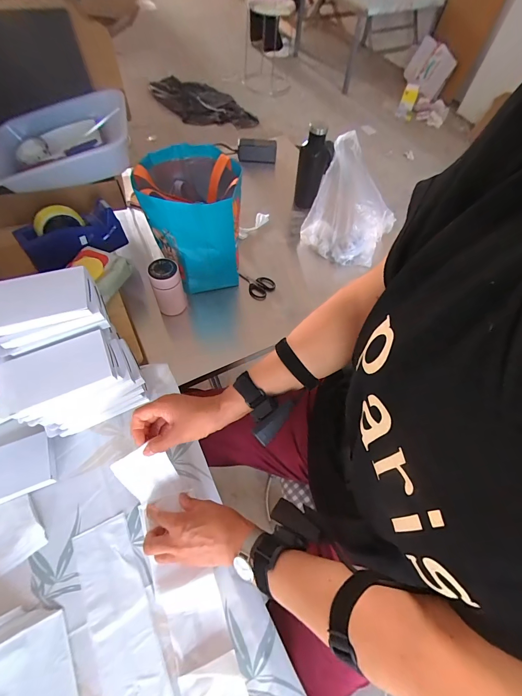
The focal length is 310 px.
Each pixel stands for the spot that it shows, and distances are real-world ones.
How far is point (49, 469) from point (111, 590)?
205 millimetres

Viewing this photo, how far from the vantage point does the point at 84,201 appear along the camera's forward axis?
0.825 m

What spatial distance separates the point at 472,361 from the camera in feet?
0.646

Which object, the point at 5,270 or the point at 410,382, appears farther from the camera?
the point at 5,270

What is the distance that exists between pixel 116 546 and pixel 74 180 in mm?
816

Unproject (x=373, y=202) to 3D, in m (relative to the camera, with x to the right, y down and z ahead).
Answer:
(0.283, -0.367, 0.788)

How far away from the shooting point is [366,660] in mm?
266

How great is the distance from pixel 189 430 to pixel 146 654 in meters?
0.298

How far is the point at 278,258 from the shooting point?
857 mm

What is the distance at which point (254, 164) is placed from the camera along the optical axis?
118.5 centimetres

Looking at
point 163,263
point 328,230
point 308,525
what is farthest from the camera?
point 328,230

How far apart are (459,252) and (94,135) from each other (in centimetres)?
100.3

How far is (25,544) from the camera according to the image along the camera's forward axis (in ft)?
1.515

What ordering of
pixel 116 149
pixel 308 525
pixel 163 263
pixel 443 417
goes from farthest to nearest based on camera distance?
pixel 116 149 > pixel 163 263 > pixel 308 525 > pixel 443 417

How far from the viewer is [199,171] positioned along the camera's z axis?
75.2 cm

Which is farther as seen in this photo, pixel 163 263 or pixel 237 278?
pixel 237 278

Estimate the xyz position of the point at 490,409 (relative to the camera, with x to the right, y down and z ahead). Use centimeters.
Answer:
(13.5, 3.6, 18.4)

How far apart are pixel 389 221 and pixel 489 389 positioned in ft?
2.672

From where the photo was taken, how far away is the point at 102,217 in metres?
0.712

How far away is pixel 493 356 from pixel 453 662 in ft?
0.772

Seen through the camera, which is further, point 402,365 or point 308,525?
point 308,525

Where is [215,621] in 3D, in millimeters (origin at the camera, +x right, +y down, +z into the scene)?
(-63, 379, 435)

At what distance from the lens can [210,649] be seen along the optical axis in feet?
1.383
